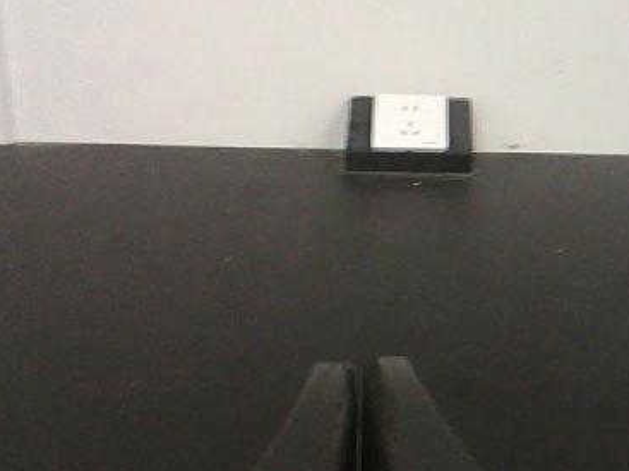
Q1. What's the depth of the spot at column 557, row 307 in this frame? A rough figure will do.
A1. 25 in.

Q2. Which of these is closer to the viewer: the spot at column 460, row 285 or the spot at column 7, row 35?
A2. The spot at column 460, row 285.

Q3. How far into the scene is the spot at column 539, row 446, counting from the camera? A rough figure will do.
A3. 19 in.

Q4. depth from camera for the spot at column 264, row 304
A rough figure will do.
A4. 25 in.

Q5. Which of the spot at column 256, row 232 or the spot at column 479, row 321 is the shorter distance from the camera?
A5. The spot at column 479, row 321.

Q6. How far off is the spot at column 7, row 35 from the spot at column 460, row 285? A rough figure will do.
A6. 25 in.

